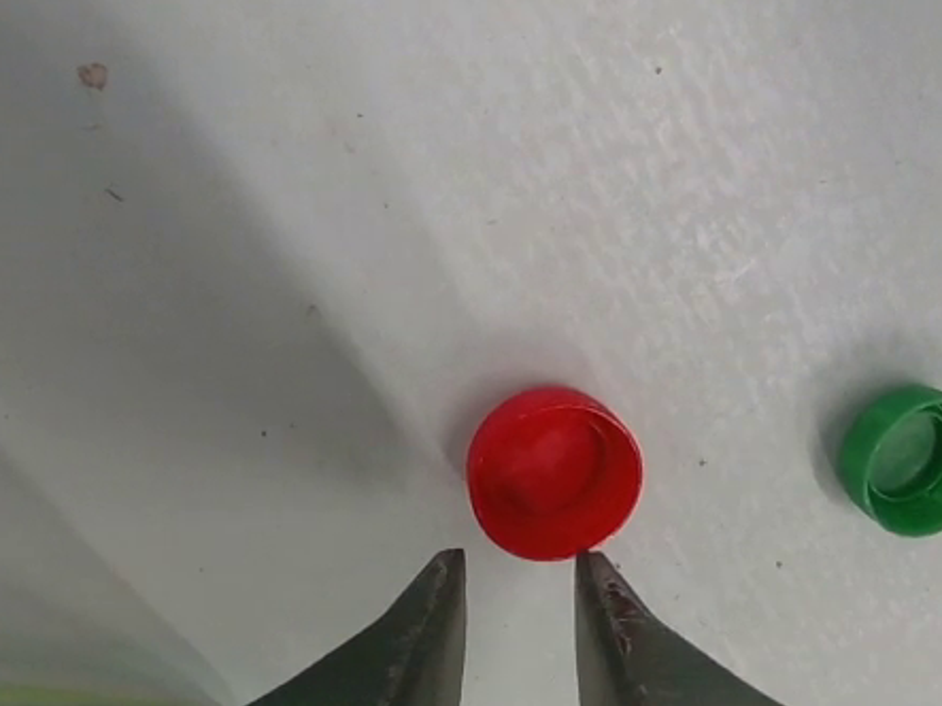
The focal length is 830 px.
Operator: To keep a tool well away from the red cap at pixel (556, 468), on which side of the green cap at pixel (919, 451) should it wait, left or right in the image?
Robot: Right.
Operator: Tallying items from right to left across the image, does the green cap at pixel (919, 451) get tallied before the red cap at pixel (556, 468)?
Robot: Yes.
